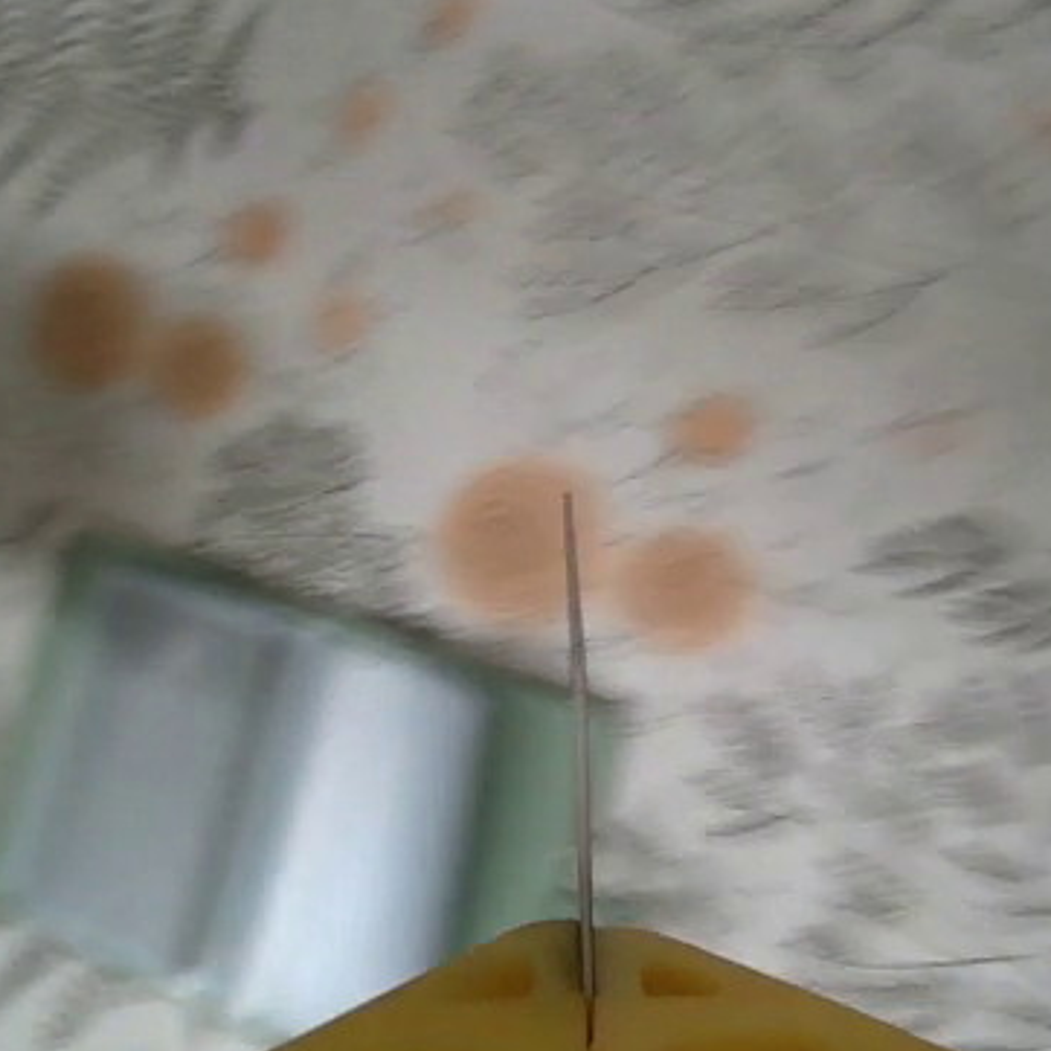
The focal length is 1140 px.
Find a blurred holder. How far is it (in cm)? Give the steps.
Pixel: (262, 782)
Endpoints: (227, 1015), (356, 624)
Apparent size = √((356 - 227)² + (1015 - 624)²) = 412 px
Actual size ≈ 10.2 cm
Depth = focal length × actual size / apparent size = 1140 × 10.2 / 412 = 28.2 cm
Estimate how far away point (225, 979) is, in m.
0.28
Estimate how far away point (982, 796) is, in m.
0.24
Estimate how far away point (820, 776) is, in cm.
24.8
